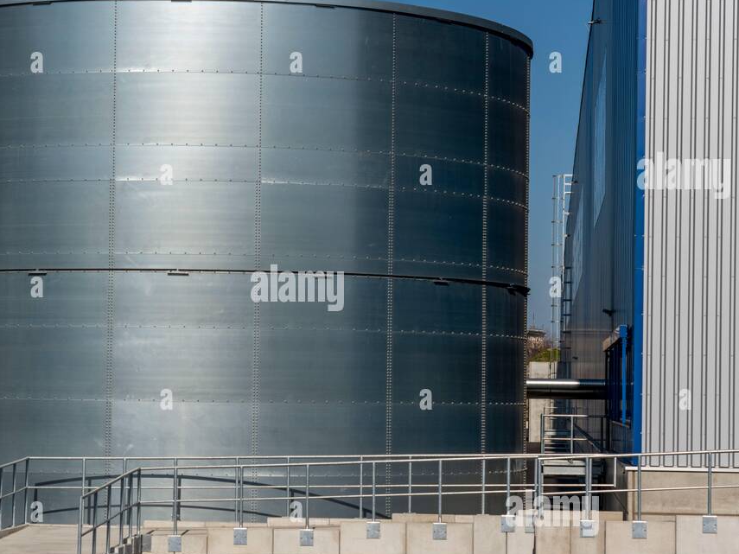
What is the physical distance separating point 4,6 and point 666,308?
12.7 meters

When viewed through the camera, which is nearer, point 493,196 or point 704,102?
point 704,102

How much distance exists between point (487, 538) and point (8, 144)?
1108cm

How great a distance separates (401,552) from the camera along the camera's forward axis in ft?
62.7

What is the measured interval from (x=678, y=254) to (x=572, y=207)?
37.4m

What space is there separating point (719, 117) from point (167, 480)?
35.7ft

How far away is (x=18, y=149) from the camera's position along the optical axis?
909 inches

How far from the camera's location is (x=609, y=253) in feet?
90.9

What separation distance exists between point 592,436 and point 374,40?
14588mm

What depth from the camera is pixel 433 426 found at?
2389 centimetres

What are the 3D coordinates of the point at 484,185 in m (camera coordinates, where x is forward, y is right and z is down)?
(24.92, 2.17, -1.73)

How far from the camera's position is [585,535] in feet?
59.3

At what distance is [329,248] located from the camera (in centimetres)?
2308

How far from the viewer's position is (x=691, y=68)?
21149mm

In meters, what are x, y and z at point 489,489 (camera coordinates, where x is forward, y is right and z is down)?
(25.32, 2.33, 4.13)

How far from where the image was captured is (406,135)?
23.9 metres

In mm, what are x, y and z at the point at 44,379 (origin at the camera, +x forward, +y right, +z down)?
(22726, -5741, 1813)

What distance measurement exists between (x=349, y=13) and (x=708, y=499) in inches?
426

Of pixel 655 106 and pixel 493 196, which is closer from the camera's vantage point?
pixel 655 106

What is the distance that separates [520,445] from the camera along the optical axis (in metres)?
26.1

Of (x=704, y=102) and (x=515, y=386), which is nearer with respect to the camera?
(x=704, y=102)
